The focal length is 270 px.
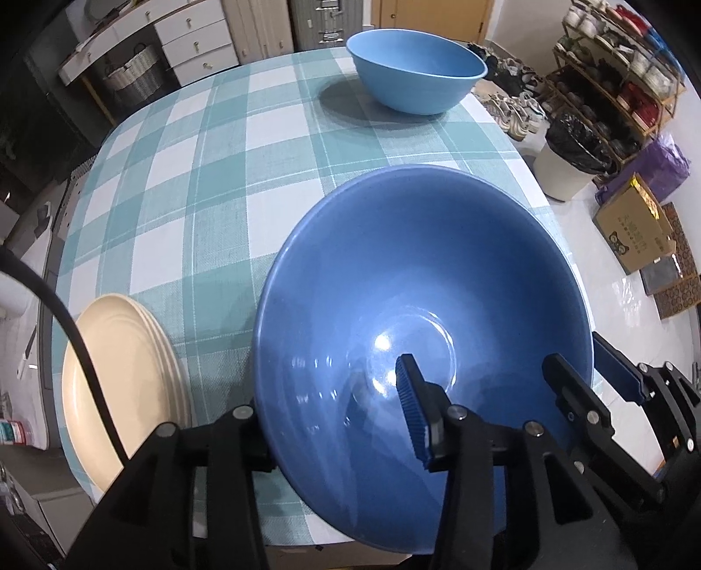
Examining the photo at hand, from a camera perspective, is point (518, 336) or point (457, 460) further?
point (518, 336)

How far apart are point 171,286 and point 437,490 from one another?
0.265 metres

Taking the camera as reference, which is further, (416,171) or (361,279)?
(361,279)

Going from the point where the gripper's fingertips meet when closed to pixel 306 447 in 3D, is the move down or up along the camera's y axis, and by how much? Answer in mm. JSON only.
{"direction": "down", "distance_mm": 26}

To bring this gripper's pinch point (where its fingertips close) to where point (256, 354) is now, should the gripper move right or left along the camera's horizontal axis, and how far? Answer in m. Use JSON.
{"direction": "left", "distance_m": 0.031}

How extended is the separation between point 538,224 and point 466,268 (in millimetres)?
56

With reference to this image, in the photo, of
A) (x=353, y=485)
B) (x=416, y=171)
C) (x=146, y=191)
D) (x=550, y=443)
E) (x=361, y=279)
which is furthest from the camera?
(x=146, y=191)

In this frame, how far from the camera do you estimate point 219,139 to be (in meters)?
0.276

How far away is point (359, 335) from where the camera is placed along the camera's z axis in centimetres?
15.8

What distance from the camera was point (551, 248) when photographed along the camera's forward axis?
0.124m

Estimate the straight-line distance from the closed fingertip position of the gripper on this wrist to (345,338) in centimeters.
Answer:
2.1

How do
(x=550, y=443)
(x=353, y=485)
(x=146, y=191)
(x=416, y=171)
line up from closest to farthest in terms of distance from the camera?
1. (x=550, y=443)
2. (x=353, y=485)
3. (x=416, y=171)
4. (x=146, y=191)

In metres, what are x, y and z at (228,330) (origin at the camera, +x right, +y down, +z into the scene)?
(-0.100, 0.033, 0.206)

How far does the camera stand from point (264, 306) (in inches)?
3.76

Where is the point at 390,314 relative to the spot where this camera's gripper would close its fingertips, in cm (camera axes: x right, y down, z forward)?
(2.7, -1.9, 3.8)

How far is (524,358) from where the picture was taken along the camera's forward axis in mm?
146

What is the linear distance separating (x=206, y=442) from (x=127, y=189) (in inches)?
14.96

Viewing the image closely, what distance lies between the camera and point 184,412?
0.158 m

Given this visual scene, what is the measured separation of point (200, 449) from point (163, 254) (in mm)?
237

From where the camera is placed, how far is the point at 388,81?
219 millimetres

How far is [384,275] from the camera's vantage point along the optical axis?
159mm

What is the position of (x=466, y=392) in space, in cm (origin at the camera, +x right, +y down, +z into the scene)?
(8.0, 6.9, 15.9)

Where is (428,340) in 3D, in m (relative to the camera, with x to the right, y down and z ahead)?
(0.053, 0.033, 0.170)

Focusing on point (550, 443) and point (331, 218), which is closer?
point (550, 443)

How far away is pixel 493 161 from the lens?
263mm

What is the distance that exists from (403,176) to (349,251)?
0.048m

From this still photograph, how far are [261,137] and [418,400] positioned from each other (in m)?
0.316
